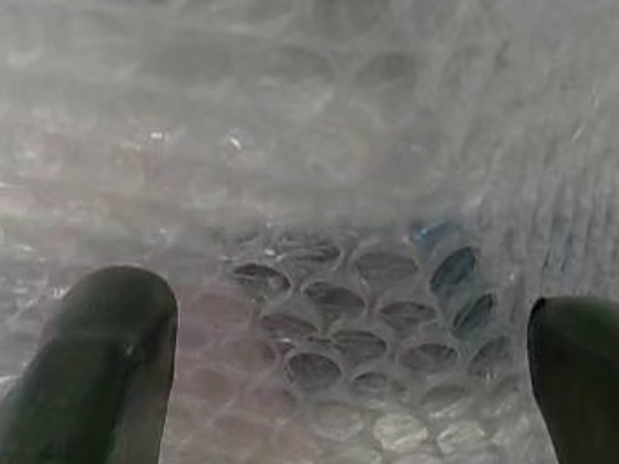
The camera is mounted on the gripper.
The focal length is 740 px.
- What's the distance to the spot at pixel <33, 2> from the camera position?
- 0.086 m.
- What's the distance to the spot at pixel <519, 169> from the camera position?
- 0.117 m.
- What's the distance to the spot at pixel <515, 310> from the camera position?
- 0.128 m.
